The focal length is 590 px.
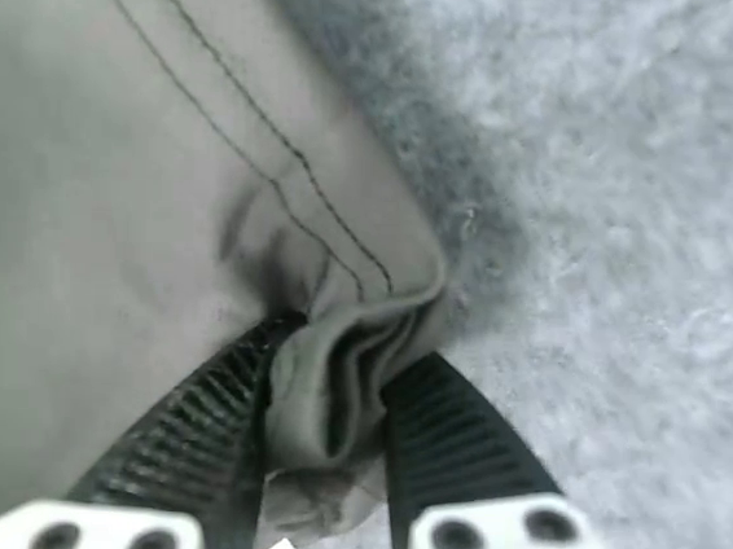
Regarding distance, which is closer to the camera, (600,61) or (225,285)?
(600,61)

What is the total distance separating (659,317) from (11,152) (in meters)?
0.131

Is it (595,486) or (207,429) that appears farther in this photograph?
(595,486)

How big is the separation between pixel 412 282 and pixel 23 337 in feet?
0.294

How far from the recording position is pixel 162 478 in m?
0.084

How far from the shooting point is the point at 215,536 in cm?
7.9

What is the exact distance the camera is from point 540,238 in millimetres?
113

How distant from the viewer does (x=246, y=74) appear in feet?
0.339

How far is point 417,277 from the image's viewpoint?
0.113 m

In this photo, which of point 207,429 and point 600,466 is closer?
point 207,429

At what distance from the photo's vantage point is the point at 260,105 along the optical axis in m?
0.105

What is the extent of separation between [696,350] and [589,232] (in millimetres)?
33

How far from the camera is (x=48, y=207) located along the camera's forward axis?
0.119 m

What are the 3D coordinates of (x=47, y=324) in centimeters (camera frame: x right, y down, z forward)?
(-7.1, 1.1, 13.1)

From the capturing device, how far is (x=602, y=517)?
0.138 meters

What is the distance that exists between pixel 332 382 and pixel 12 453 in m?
0.094

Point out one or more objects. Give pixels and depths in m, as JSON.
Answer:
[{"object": "shirt", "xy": [101, 145], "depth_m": 0.112}]

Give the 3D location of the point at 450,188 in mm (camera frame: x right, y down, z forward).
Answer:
(16, -16, 112)
